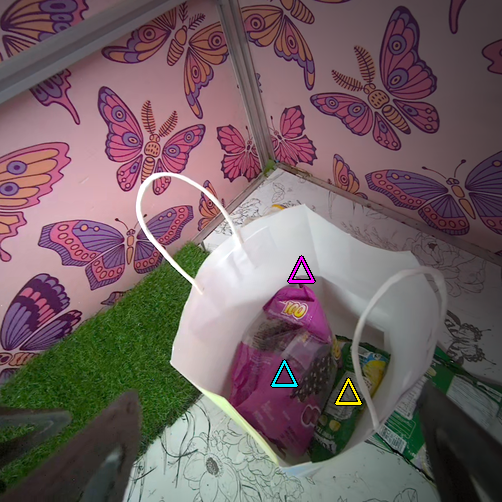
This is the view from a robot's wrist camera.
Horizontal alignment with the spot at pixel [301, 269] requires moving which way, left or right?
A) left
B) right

B

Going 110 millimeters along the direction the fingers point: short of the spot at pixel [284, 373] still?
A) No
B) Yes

B

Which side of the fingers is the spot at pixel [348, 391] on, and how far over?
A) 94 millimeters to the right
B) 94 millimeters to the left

A

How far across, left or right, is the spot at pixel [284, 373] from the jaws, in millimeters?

9 millimeters to the right

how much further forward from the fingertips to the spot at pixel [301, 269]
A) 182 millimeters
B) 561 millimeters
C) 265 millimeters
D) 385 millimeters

C

